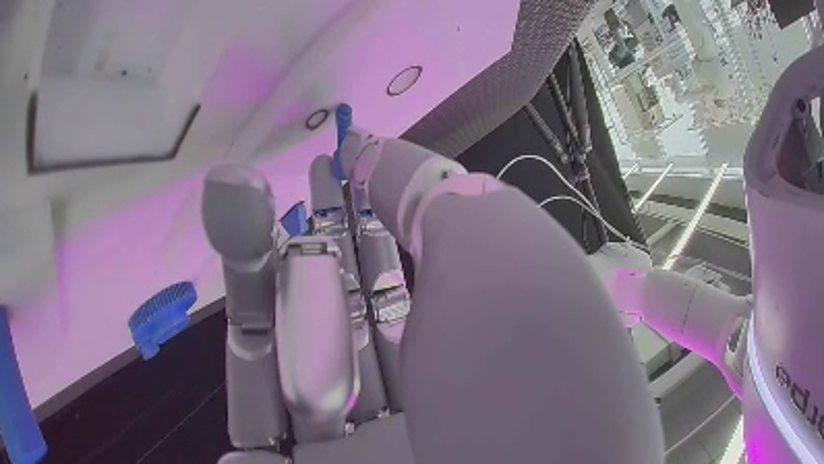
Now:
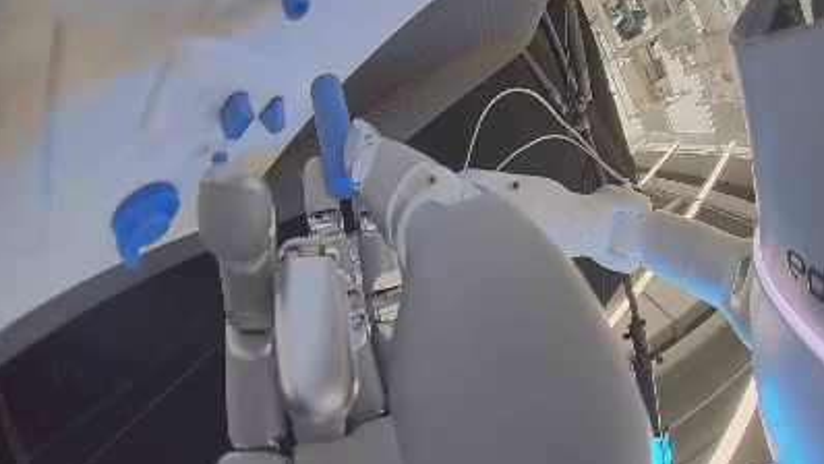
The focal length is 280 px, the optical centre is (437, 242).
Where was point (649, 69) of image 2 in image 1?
[641, 96]
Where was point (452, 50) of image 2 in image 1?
[463, 121]
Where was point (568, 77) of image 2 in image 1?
[569, 127]
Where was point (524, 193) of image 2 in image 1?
hidden
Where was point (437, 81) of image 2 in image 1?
[445, 145]
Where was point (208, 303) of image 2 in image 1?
[209, 344]
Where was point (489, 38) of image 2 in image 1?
[498, 103]
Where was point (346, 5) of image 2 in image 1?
[374, 119]
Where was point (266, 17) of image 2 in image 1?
[294, 149]
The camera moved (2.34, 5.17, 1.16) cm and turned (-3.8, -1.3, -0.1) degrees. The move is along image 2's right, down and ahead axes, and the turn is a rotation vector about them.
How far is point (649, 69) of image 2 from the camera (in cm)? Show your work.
In image 1: (641, 96)
Lens distortion: too large to triangulate
Depth by eye ≈ 233.4 cm
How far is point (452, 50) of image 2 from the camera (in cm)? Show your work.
In image 1: (463, 121)
Lens distortion: too large to triangulate
Depth by eye ≈ 34.8 cm
